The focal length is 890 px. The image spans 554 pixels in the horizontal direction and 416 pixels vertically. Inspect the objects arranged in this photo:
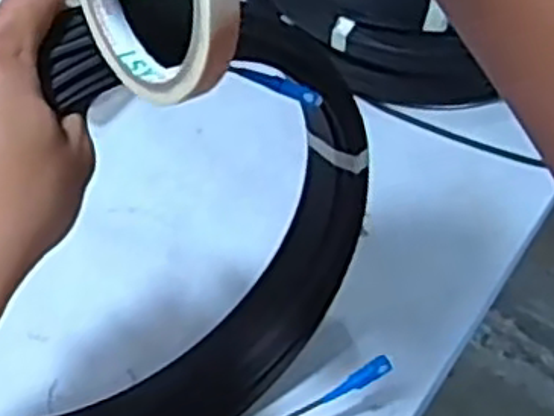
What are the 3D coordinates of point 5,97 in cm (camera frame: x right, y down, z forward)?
(-9.8, -4.0, 31.2)

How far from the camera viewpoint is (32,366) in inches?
21.86

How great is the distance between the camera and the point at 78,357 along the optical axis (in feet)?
1.855

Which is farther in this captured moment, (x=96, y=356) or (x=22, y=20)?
(x=96, y=356)

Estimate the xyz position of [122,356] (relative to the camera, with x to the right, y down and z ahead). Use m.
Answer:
(-0.100, 0.096, 0.569)

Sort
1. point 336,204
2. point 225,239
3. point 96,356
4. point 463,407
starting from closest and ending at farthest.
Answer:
point 336,204
point 96,356
point 225,239
point 463,407

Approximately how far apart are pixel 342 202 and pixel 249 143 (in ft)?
0.604

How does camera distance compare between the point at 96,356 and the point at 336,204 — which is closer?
the point at 336,204

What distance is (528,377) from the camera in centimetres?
140.4

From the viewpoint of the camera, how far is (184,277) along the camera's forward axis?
0.607 m

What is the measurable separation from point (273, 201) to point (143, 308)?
12.3cm

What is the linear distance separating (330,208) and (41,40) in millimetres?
221

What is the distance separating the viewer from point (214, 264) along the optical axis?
2.008 ft

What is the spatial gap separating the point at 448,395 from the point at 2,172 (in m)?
1.121

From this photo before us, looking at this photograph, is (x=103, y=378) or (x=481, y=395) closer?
(x=103, y=378)

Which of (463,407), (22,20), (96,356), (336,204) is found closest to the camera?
(22,20)

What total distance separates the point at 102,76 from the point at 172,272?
27.5 centimetres

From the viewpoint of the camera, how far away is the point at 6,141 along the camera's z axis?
0.306 m

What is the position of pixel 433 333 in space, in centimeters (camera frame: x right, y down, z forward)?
(10.1, 8.2, 59.4)

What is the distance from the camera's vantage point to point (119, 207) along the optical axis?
65.0 cm

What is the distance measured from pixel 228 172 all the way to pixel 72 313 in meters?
0.161

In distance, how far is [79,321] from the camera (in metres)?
0.582

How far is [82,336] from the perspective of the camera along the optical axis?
0.575 m
